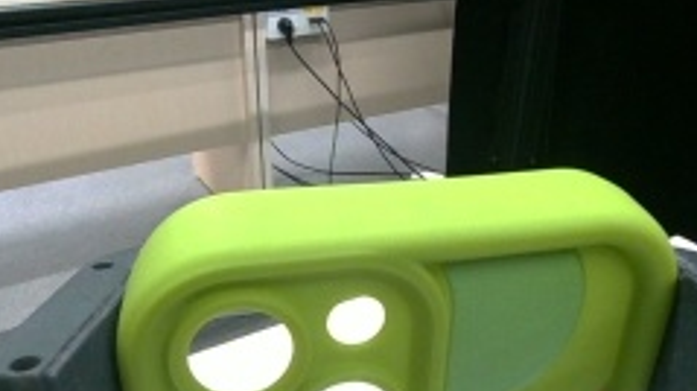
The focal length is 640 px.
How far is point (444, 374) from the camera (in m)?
0.084
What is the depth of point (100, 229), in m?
1.995
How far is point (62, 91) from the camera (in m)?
1.447
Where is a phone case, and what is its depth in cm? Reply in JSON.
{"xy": [389, 337], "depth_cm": 8.0}
